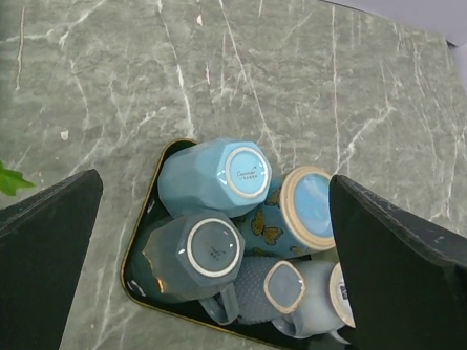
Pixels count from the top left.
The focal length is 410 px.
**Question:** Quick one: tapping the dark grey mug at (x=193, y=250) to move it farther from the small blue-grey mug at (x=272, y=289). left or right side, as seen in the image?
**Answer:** Right.

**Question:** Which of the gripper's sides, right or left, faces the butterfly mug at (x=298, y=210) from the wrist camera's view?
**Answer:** Right.

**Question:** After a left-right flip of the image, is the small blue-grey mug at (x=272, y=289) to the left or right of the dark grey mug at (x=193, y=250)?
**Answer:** Left.

